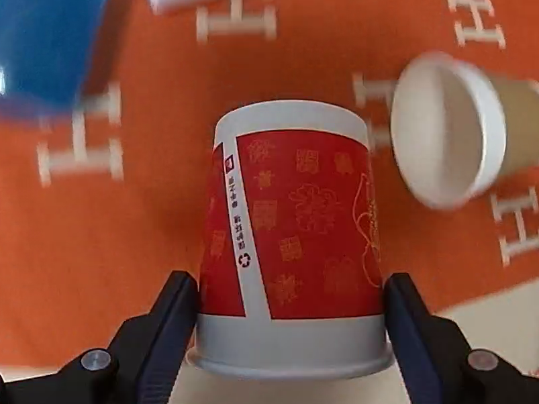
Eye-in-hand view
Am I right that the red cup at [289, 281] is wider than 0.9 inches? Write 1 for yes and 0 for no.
1
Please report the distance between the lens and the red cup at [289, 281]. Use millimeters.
I'd estimate 103 millimeters.
